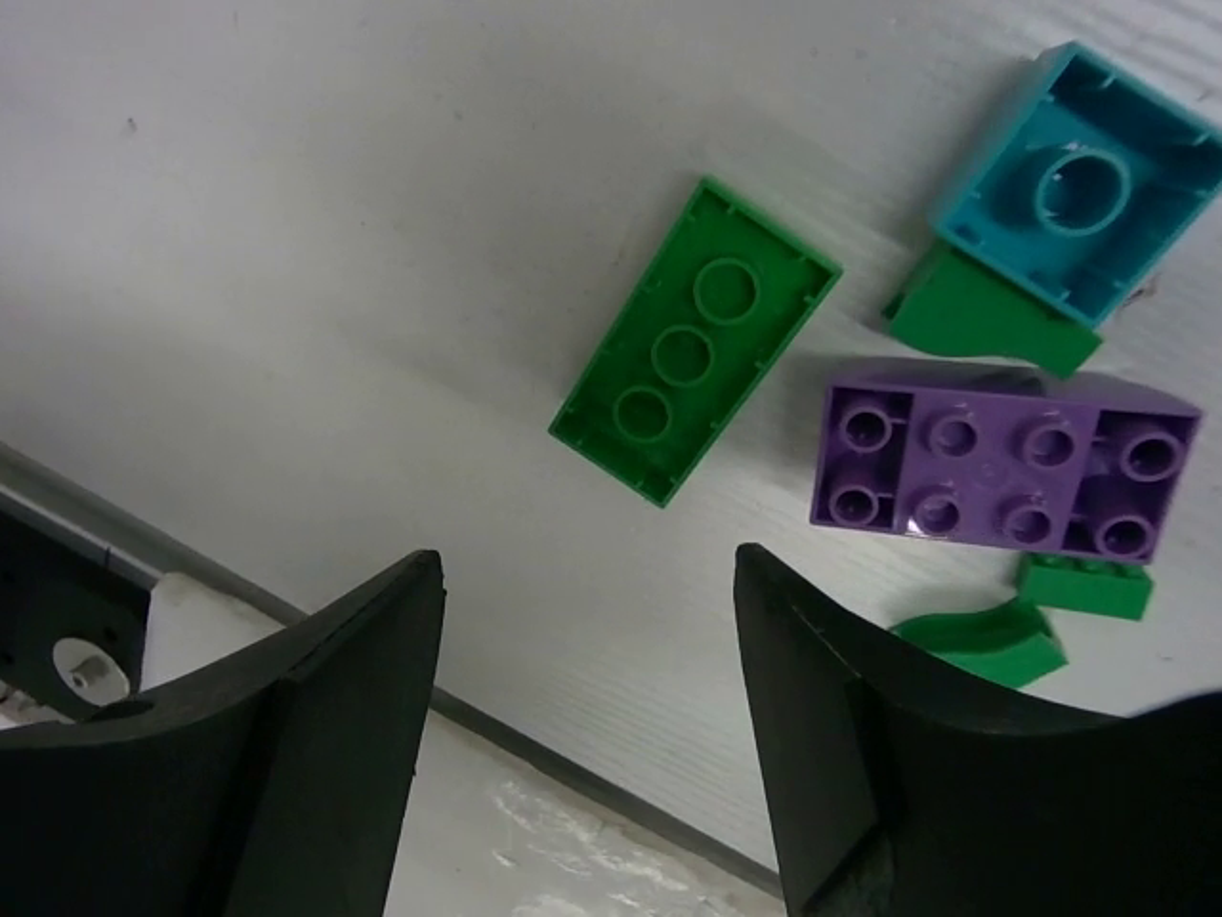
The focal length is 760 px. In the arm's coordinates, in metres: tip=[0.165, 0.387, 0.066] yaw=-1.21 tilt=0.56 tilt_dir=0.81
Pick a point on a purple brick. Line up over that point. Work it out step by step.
Purple brick: pixel (969, 453)
Spot straight below the gripper: (635, 487)
Error right in the image ≈ 0.069 m
Error up in the image ≈ 0.024 m
Image right, in the arm's axes = (cos(yaw), sin(yaw)) = (cos(-1.21), sin(-1.21)) = (0.353, -0.936)
Image up, in the arm's axes = (-sin(yaw), cos(yaw)) = (0.936, 0.353)
Move = error right · image right + error up · image up = 0.069 · (0.353, -0.936) + 0.024 · (0.936, 0.353) = (0.047, -0.056) m
Goal = tip + move = (0.165, 0.387) + (0.047, -0.056) = (0.212, 0.331) m
Length of the move = √(0.047² + (-0.056)²) = 0.073 m
Lined up to begin with (within 0.02 m)? 0.073 ≥ 0.02, so no
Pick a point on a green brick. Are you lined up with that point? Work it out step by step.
Green brick: pixel (728, 291)
Spot straight below the gripper: (635, 487)
Error right in the image ≈ 0.022 m
Error up in the image ≈ 0.049 m
Image right, in the arm's axes = (cos(yaw), sin(yaw)) = (cos(-1.21), sin(-1.21)) = (0.353, -0.936)
Image up, in the arm's axes = (-sin(yaw), cos(yaw)) = (0.936, 0.353)
Move = error right · image right + error up · image up = 0.022 · (0.353, -0.936) + 0.049 · (0.936, 0.353) = (0.054, -0.003) m
Goal = tip + move = (0.165, 0.387) + (0.054, -0.003) = (0.219, 0.384) m
Length of the move = √(0.054² + (-0.003)²) = 0.054 m
Lined up (within 0.02 m)? 0.054 ≥ 0.02, so no
